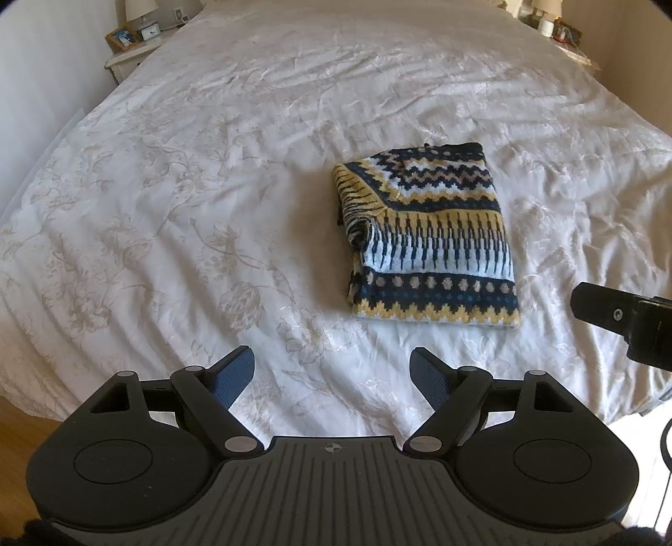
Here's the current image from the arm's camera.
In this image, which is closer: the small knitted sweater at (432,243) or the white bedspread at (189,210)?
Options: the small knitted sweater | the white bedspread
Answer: the small knitted sweater
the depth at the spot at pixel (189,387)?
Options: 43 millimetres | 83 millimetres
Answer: 83 millimetres
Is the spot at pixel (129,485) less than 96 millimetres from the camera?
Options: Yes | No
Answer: Yes
